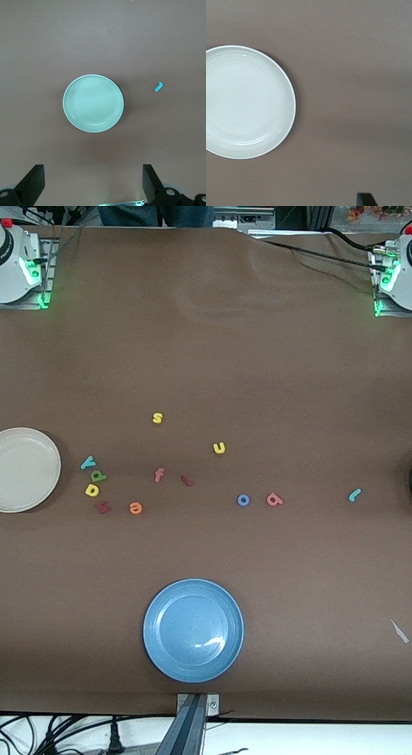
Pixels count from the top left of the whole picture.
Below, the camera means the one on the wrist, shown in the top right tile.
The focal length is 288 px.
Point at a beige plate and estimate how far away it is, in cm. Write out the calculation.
Location: (235, 101)
Edge pixels: (236, 45), (236, 158)
Apparent size = 158 - 45 = 113 px
True size ~ 20.1 cm
Distance from the camera = focal length * true size / apparent size = 288 * 20.1 / 113 = 51.2 cm
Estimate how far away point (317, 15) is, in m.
0.452
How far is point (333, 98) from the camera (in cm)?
49.2
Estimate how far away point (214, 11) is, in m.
0.455
